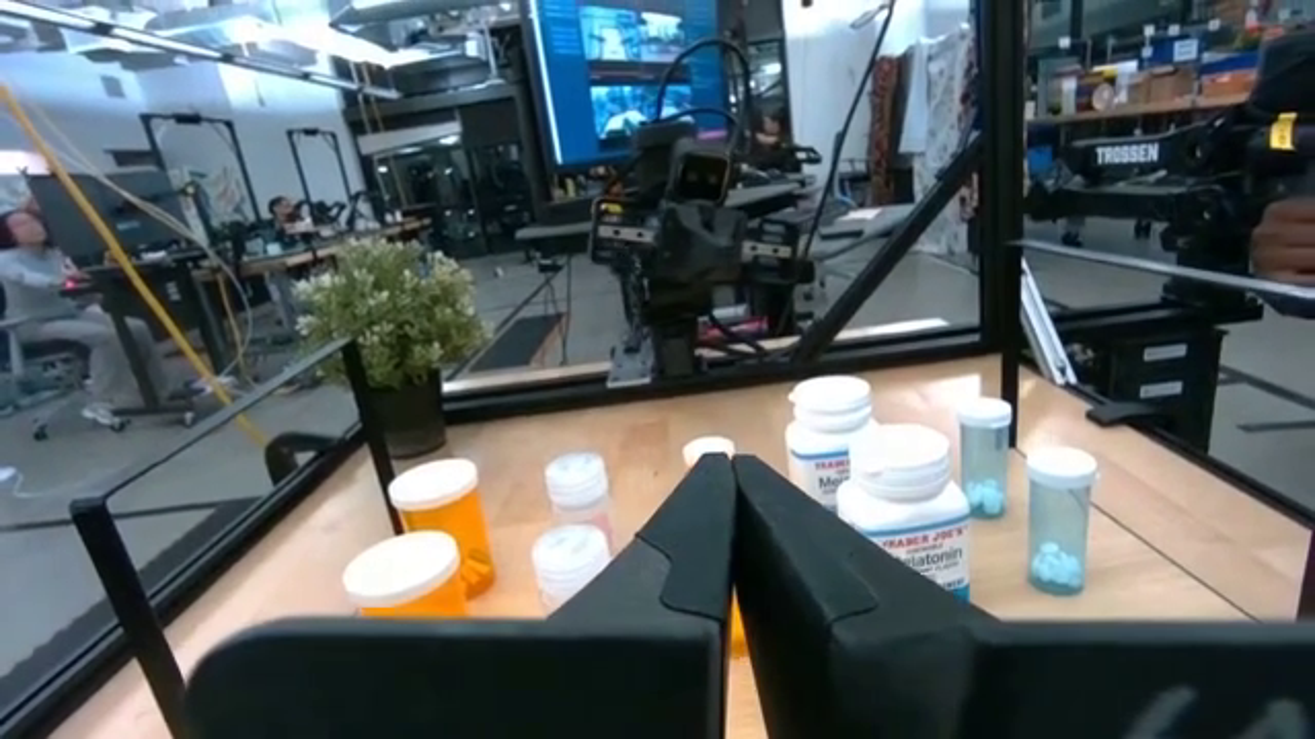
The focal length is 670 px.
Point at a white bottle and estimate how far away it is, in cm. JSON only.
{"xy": [900, 499], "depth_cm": 26.3}
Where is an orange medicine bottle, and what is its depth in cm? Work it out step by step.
Pixel: (399, 577)
Edges: (344, 574), (457, 574)
Span in pixels = 457 - 344 = 113 px
Physical span ≈ 4.5 cm
Distance from the camera = focal length × physical span / span in pixels = 670 × 4.5 / 113 = 26.7 cm
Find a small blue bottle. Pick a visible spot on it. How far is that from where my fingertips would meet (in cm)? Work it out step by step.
Where the fingertips would meet: at (724, 491), depth ≈ 11.0 cm
Small blue bottle: at (983, 413), depth ≈ 34.3 cm
Forward = object depth - fingertip depth = 34.3 - 11.0 = 23.3 cm
Right of the fingertips ≈ 15.6 cm
Down from the fingertips ≈ 0.1 cm
Distance = √(forward² + right² + down²) = √(23.3² + 15.6² + 0.1²) = 28.0 cm
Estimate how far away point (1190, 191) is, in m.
0.706
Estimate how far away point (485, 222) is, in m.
4.771
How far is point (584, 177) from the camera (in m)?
1.449
